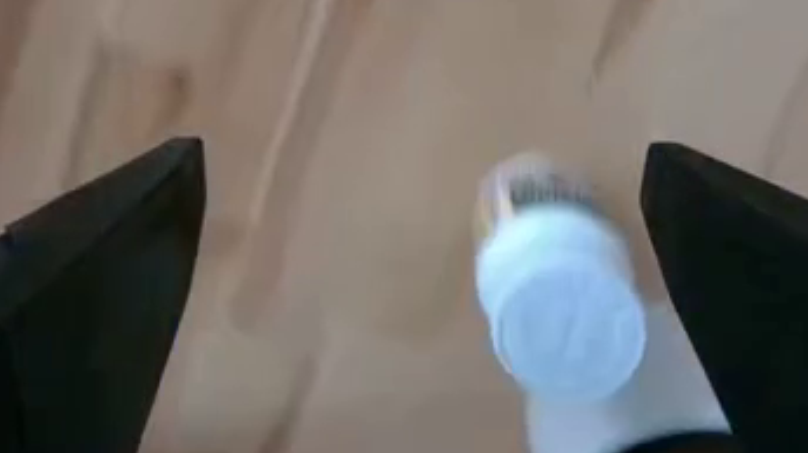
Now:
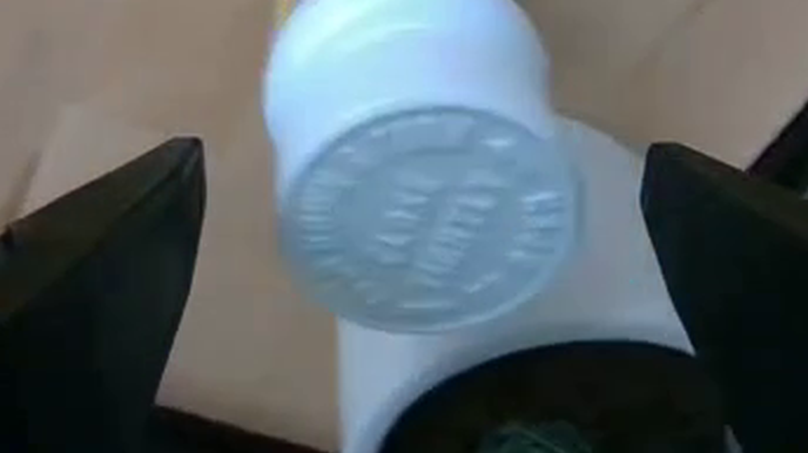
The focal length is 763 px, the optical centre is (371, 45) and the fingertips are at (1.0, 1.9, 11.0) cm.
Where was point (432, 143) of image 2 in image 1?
[565, 289]
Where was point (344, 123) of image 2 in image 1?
[521, 284]
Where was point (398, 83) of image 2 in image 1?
[546, 262]
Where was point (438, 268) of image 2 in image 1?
[575, 360]
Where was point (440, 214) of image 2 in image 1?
[577, 336]
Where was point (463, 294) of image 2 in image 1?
[591, 378]
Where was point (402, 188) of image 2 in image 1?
[554, 320]
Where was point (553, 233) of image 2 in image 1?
[631, 342]
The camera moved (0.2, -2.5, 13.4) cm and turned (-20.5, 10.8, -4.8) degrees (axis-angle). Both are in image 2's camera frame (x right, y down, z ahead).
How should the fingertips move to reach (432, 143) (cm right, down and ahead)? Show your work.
Match in image 1: (565, 289)
Lens distortion: small
With the camera's turn undone = (565, 289) rotated by (20.5, -10.8, 4.8) degrees = (402, 13)
Disparity in y = 13 − 143 = -130 px
Pixels from centre = 13 − 45 = -32 px
Depth = (focal length × move down − pixels from centre × move ahead) ÷ disparity = (763 × (-2.5) − (-32) × 13.4) ÷ (-130) = (-1907.5 − (-428.8)) ÷ (-130) = -1478.7 ÷ (-130) = 11.4 cm
Right of the camera = (x − centre x) × depth ÷ focal length = (432 − 371) × 11.4 ÷ 763 = 0.9 cm
Down from the camera = (y − centre y) × depth ÷ focal length = (143 − 45) × 11.4 ÷ 763 = 1.5 cm
From the fingertips = (right, down, depth) − fingertips = (0.9, 1.5, 11.4) − (1.0, 1.9, 11.0) = (-0.1, -0.4, 0.4) cm
Between the fingers? maybe
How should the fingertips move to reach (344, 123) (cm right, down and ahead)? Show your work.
Match in image 1: (521, 284)
Lens distortion: small
With the camera's turn undone = (521, 284) rotated by (20.5, -10.8, 4.8) degrees = (363, 7)
Disparity in y = 7 − 123 = -116 px
Pixels from centre = 7 − 45 = -38 px
Depth = (focal length × move down − pixels from centre × move ahead) ÷ disparity = (763 × (-2.5) − (-38) × 13.4) ÷ (-116) = (-1907.5 − (-509.2)) ÷ (-116) = -1398.3 ÷ (-116) = 12.1 cm
Right of the camera = (x − centre x) × depth ÷ focal length = (344 − 371) × 12.1 ÷ 763 = -0.4 cm
Down from the camera = (y − centre y) × depth ÷ focal length = (123 − 45) × 12.1 ÷ 763 = 1.2 cm
From the fingertips = (right, down, depth) − fingertips = (-0.4, 1.2, 12.1) − (1.0, 1.9, 11.0) = (-1.4, -0.7, 1.1) cm
Between the fingers? maybe
